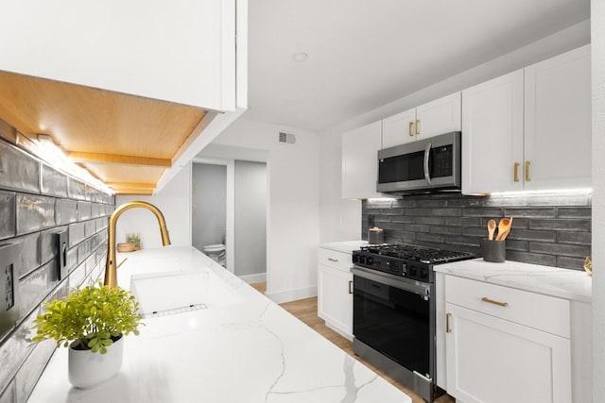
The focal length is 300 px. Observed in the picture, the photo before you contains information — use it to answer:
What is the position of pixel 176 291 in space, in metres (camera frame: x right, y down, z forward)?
(-0.70, 0.50, 1.67)

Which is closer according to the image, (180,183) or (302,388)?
(302,388)

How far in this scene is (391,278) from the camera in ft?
7.36

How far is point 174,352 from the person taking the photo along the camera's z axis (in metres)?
0.74

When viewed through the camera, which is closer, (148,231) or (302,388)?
(302,388)

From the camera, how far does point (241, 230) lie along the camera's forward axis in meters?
5.02

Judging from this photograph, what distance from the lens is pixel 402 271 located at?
2154 millimetres

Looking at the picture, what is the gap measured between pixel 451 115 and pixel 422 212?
36.5 inches

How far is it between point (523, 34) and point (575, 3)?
30cm

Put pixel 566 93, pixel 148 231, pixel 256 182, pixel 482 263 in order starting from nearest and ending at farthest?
pixel 566 93, pixel 482 263, pixel 148 231, pixel 256 182

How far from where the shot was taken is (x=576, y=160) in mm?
1621

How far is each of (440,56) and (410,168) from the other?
2.80 ft

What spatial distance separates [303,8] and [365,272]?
1928 mm

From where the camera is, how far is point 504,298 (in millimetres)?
1637

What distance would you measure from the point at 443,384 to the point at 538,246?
3.59 feet

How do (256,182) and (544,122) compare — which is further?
(256,182)

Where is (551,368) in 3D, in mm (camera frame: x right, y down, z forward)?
(1209, 812, 1463)

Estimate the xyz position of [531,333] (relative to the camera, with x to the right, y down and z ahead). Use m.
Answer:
(1.16, 0.67, 1.53)

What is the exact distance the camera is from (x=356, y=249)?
109 inches

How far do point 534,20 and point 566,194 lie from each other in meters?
1.08

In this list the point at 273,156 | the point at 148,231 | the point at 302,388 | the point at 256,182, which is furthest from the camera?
the point at 256,182

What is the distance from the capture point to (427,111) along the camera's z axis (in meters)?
2.42

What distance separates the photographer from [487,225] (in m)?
2.26
